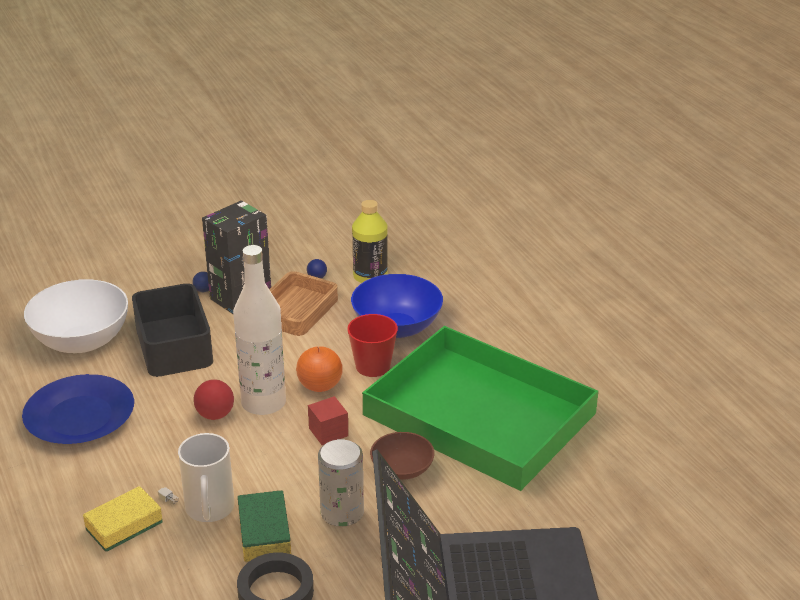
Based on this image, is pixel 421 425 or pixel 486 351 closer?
pixel 421 425

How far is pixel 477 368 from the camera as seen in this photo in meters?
2.245

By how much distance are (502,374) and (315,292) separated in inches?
16.70

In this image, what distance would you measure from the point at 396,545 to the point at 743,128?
172.6 cm

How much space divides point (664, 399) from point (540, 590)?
1.674ft

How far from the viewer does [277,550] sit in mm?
1862

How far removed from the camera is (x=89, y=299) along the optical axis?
2.364 metres

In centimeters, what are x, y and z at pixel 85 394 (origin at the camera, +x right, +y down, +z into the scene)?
(-53.5, 16.1, 218.0)

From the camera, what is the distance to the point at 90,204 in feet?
8.926

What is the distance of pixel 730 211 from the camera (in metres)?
2.700

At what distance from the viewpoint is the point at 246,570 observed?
5.971 feet

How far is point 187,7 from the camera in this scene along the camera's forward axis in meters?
3.641

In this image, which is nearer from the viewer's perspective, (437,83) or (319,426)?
(319,426)

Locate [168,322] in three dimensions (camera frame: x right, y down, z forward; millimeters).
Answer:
(-426, 41, 2358)

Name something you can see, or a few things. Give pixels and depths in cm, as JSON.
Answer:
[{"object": "plate", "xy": [78, 409], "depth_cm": 214.8}, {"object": "sponge", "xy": [263, 524], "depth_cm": 187.9}]

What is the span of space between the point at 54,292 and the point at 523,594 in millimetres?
1060

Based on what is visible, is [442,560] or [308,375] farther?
[308,375]

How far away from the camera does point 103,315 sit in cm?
235.4
